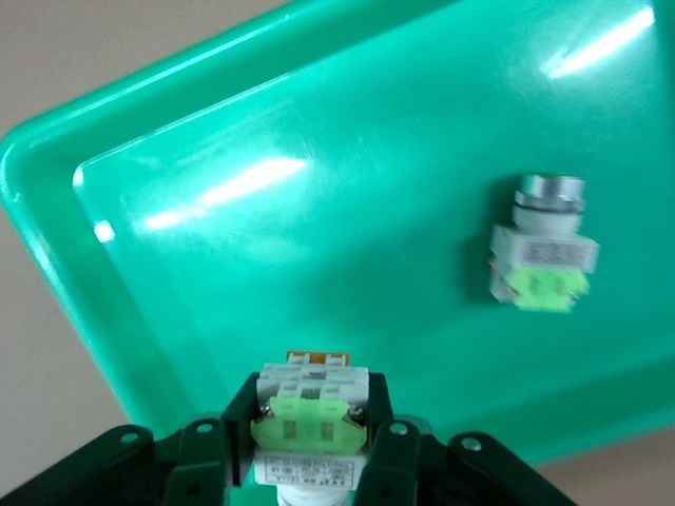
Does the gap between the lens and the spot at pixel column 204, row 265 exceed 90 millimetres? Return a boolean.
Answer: true
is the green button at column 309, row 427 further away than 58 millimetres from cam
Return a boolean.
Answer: true
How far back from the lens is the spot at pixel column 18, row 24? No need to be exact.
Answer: Estimated at 190 millimetres.
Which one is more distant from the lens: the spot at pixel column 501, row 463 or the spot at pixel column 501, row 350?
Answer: Looks like the spot at pixel column 501, row 350.
